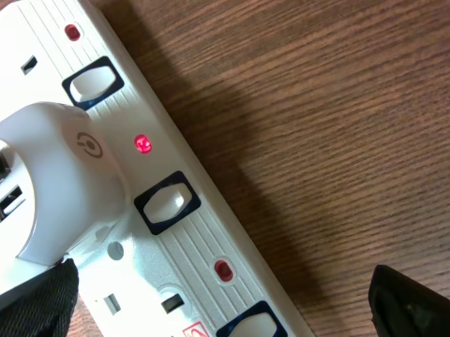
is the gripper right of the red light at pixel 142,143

yep

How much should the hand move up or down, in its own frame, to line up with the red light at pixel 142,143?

3.3 cm up

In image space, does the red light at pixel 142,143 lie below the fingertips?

nope

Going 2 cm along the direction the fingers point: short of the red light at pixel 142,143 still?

yep

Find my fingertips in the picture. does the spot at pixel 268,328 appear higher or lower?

lower

